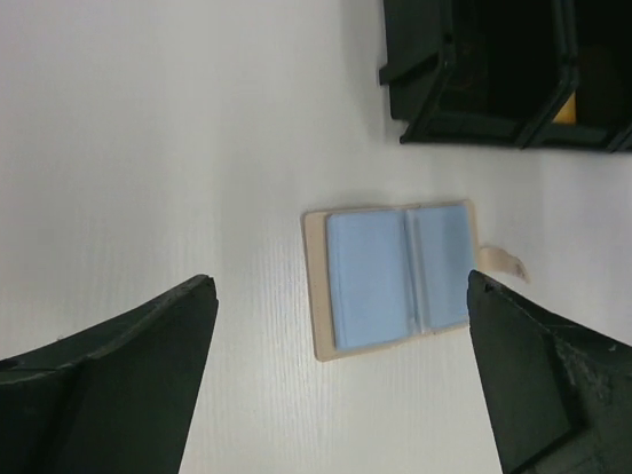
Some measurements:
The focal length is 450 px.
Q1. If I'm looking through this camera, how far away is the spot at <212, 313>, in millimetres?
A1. 149 mm

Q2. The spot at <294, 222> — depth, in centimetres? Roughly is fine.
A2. 31 cm

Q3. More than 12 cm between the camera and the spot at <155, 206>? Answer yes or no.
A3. yes

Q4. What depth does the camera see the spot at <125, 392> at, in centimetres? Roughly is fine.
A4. 9 cm

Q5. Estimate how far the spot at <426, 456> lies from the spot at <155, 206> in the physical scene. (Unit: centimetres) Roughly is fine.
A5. 27 cm

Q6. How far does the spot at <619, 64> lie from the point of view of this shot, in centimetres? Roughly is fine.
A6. 39 cm

